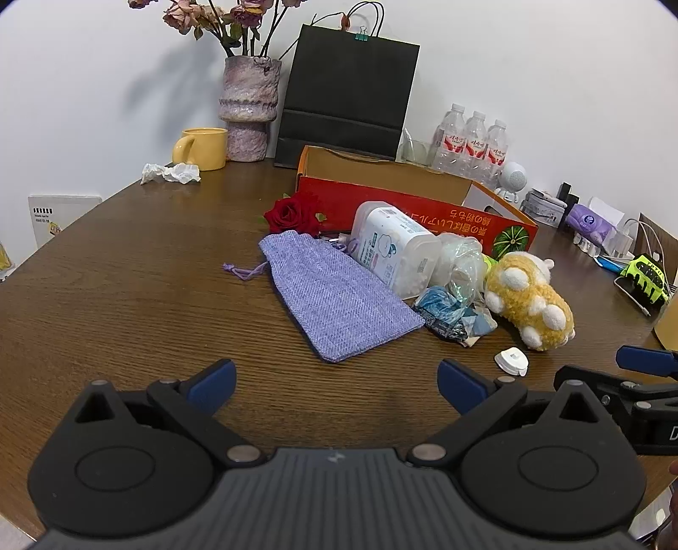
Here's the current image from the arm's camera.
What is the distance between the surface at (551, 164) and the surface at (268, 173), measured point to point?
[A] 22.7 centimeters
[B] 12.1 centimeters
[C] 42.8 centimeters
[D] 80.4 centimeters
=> D
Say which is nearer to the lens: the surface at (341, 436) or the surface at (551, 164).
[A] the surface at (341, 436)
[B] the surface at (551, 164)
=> A
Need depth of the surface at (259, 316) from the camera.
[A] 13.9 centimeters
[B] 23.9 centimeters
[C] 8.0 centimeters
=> B
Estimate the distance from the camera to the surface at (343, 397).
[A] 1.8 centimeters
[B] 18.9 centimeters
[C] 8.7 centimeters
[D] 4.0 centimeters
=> B
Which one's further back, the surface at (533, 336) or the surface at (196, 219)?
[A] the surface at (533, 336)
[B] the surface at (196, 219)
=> B
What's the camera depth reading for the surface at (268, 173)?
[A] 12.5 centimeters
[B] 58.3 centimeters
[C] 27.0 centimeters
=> B
